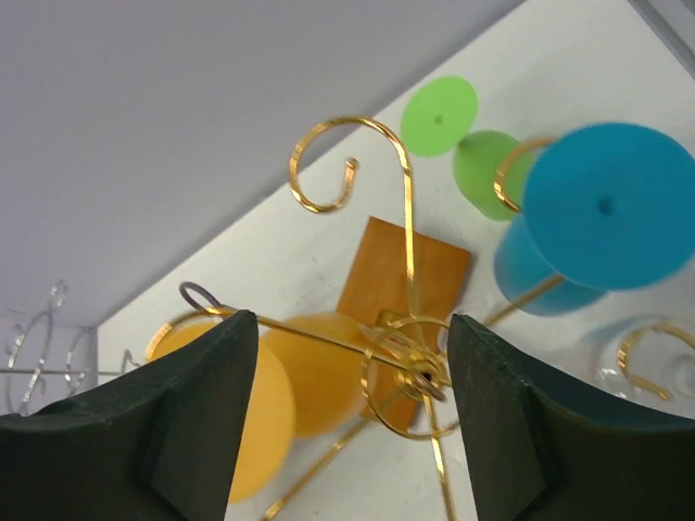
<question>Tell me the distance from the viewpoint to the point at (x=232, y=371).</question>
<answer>approx. 120 millimetres</answer>
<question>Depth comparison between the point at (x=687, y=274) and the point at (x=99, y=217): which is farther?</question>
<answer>the point at (x=99, y=217)</answer>
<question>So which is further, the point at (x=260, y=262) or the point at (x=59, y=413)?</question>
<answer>the point at (x=260, y=262)</answer>
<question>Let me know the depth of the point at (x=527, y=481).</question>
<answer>approx. 78 millimetres</answer>
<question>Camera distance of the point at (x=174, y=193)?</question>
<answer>approx. 745 millimetres</answer>
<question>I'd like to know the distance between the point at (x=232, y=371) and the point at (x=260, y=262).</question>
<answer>approx. 656 millimetres</answer>
